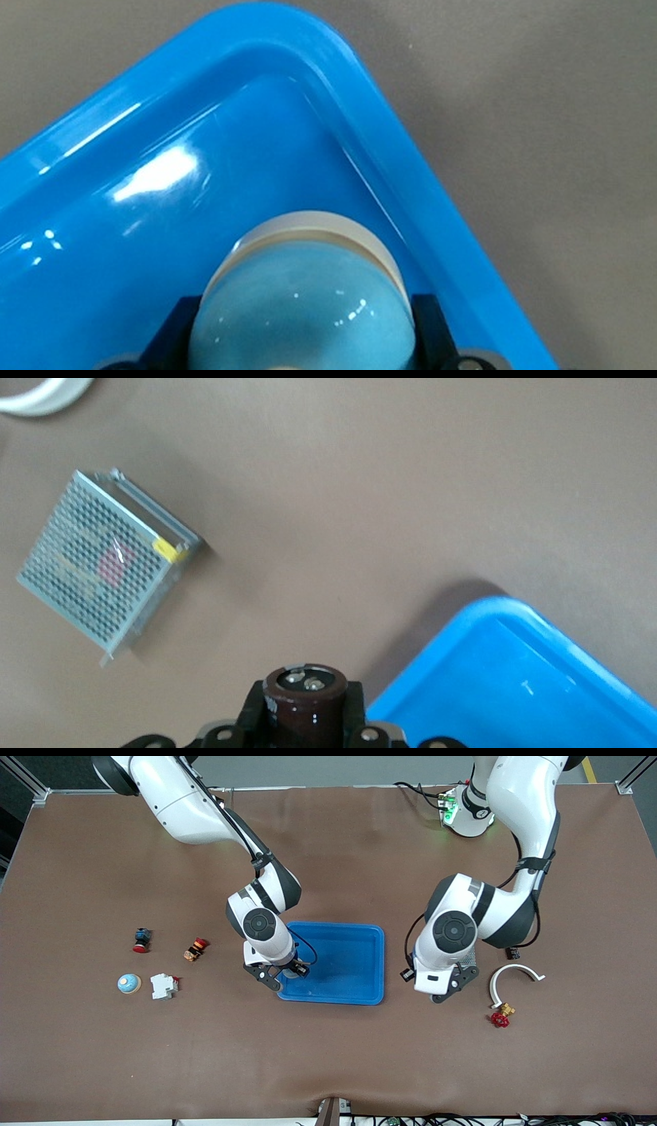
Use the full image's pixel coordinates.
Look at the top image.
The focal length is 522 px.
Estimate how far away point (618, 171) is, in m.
0.20
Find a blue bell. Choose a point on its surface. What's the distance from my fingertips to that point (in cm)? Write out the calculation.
Where the fingertips would meet: pixel (307, 316), depth ~ 16.4 cm
Blue bell: pixel (302, 339), depth ~ 11.7 cm
Ahead = object depth - fingertip depth = 11.7 - 16.4 = -4.7 cm
Right of the fingertips ~ 0.2 cm
Down from the fingertips ~ -1.2 cm
Straight-line distance = sqrt(ahead**2 + right**2 + down**2) = sqrt((-4.7)**2 + 0.2**2 + (-1.2)**2) = 4.9 cm
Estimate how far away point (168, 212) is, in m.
0.20
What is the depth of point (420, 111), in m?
0.20
